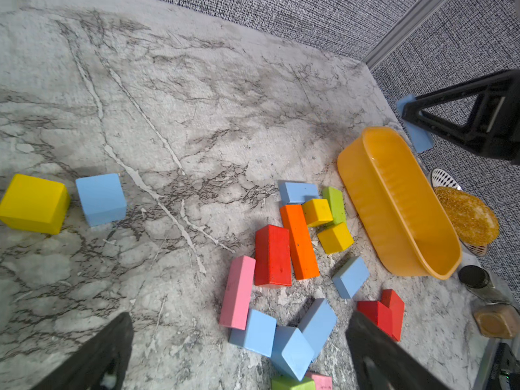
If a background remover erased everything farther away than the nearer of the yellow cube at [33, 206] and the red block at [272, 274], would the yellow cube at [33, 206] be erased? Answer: No.
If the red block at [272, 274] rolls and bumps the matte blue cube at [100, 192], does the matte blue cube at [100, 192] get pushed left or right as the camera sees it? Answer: Left.
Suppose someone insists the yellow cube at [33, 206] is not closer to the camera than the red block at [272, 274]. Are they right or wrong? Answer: Wrong.
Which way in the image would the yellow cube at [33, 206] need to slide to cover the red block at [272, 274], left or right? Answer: Right.
